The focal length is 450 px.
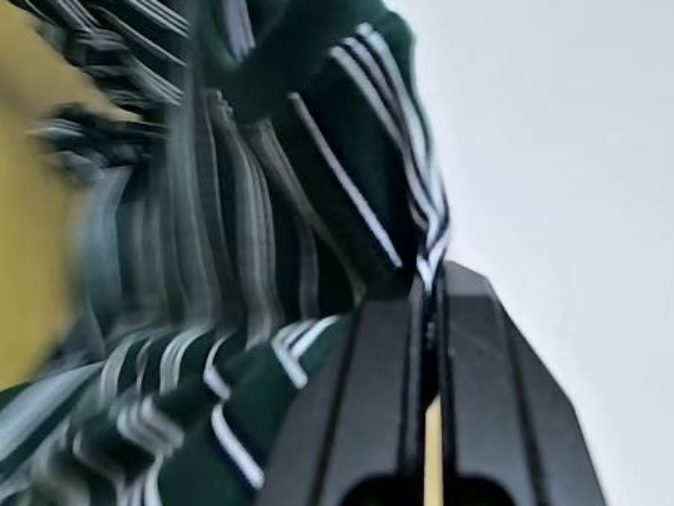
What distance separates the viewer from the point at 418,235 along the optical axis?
0.304 ft

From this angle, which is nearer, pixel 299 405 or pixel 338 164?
pixel 299 405

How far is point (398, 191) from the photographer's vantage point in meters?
0.093

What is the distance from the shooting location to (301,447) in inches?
2.35

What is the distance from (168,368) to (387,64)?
0.136 metres

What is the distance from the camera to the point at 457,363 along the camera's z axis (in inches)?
2.53

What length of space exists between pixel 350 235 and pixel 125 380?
0.411 feet

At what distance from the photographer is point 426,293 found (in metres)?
0.080

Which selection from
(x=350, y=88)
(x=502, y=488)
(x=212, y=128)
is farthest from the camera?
(x=212, y=128)

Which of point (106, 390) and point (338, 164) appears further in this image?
point (106, 390)

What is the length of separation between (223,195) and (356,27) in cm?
9.0

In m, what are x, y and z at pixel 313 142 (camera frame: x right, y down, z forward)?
(-0.005, -0.025, 0.104)

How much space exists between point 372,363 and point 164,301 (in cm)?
17.7

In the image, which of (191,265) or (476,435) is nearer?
(476,435)

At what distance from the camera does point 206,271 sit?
0.186m

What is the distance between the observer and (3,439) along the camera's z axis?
0.632 feet

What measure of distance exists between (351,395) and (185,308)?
0.514ft

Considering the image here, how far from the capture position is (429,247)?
89 millimetres

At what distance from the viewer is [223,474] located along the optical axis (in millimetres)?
95

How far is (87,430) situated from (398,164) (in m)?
0.142

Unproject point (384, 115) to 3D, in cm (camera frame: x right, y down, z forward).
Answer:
(0.9, -2.7, 8.8)

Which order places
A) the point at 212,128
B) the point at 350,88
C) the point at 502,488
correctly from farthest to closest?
1. the point at 212,128
2. the point at 350,88
3. the point at 502,488

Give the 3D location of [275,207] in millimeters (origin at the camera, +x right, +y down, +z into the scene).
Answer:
(-18, -13, 135)
